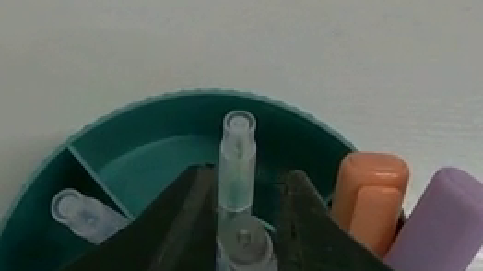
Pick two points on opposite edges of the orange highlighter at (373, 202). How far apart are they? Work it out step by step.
Physical size ≈ 2.2 cm
Endpoints: (335, 193), (401, 209)
Size in pixels = sqrt((401 - 335)^2 + (209 - 193)^2) = 68 px
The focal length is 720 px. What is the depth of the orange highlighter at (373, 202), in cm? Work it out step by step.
Depth = focal length * physical size / size in pixels = 720 * 2.2 / 68 = 23.3 cm
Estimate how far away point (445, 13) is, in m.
0.375
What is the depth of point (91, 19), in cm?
35.0
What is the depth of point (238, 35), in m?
0.358
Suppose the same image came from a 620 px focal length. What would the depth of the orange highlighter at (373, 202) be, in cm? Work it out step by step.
Depth = focal length * physical size / size in pixels = 620 * 2.2 / 68 = 20.1 cm
